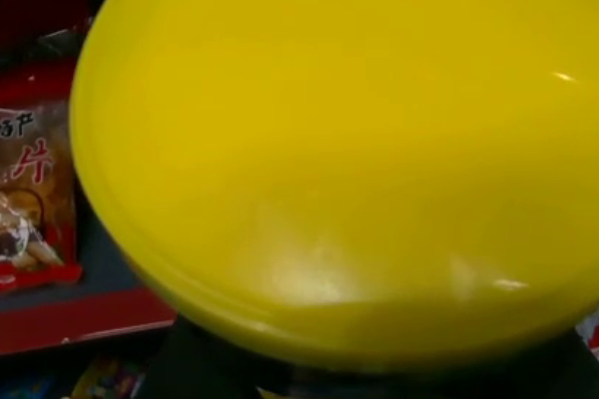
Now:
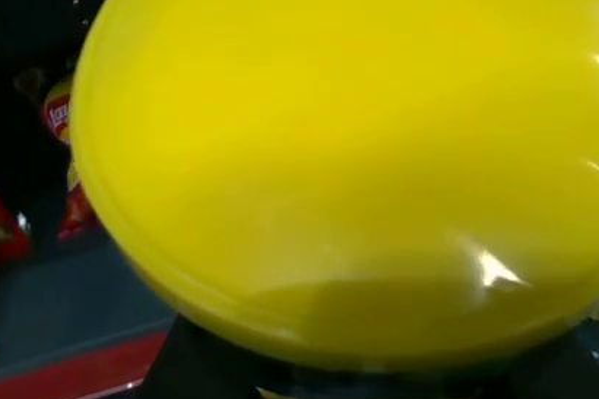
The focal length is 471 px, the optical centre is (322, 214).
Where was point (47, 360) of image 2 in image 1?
[129, 283]
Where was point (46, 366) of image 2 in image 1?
[127, 288]
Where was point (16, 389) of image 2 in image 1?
[101, 306]
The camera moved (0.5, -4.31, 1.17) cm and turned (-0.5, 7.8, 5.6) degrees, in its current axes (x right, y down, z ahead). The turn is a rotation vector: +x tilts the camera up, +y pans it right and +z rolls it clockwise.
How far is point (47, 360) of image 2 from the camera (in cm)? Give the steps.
Match in image 1: (129, 283)
Lens distortion: small
Without the rotation = (129, 283) rotated by (0.5, -7.8, -5.6) degrees = (58, 306)
Shift in y = 306 - 360 = -54 px
Pixels from centre = 306 - 214 = 92 px
Depth = (focal length * move down - pixels from centre * move ahead) / shift = (471 * (-4.31) - 92 * 1.17) / (-54) = (-2030.01 - 107.64) / (-54) = -2137.65 / (-54) = 39.6 cm
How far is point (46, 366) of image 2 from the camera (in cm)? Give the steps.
Match in image 1: (127, 288)
Lens distortion: small
Without the rotation = (127, 288) rotated by (0.5, -7.8, -5.6) degrees = (56, 312)
Shift in y = 312 - 366 = -54 px
Pixels from centre = 312 - 214 = 98 px
Depth = (focal length * move down - pixels from centre * move ahead) / shift = (471 * (-4.31) - 98 * 1.17) / (-54) = (-2030.01 - 114.66) / (-54) = -2144.67 / (-54) = 39.7 cm
